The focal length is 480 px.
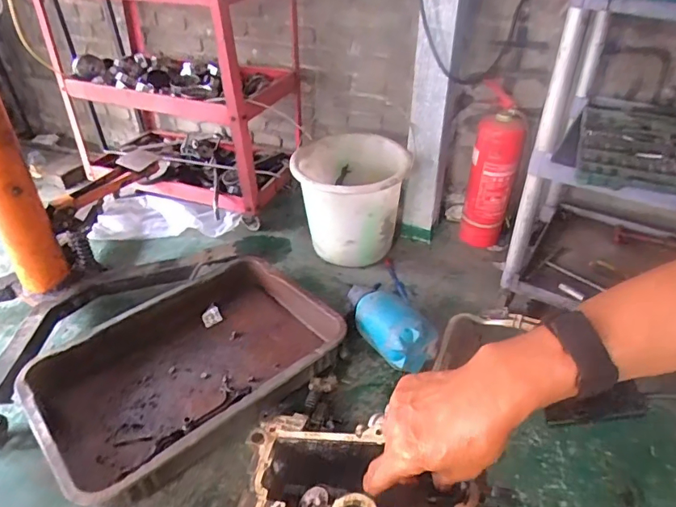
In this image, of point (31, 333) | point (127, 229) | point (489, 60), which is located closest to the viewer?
point (31, 333)

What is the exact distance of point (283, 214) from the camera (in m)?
1.587

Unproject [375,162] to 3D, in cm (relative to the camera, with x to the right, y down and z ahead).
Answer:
(11.6, -27.9, 148.1)

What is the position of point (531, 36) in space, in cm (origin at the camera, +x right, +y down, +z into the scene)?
(50.4, -56.6, 125.8)

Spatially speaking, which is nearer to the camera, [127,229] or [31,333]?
[31,333]

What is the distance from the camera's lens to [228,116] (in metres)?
1.303

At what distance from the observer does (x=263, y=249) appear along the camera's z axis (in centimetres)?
158.4

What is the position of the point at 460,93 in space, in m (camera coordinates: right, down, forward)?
(0.348, -0.454, 1.367)

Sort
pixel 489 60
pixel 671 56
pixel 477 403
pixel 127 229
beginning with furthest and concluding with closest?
1. pixel 127 229
2. pixel 489 60
3. pixel 671 56
4. pixel 477 403

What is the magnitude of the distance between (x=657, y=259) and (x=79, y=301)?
1.536 metres

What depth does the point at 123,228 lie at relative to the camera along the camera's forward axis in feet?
5.131

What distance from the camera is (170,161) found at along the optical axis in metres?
1.576

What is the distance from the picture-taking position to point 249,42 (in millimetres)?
1515

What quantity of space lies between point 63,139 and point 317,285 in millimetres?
1455

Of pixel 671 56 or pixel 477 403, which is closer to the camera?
pixel 477 403

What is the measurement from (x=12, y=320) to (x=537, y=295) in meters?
1.325

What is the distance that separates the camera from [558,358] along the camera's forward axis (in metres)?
0.334

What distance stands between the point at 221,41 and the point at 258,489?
1.028 metres

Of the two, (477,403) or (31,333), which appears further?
(31,333)

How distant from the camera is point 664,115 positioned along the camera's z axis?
1.172 m

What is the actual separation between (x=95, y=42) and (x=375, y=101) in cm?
104.9

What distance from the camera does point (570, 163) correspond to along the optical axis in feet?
3.281

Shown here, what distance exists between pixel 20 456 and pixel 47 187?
1034 millimetres
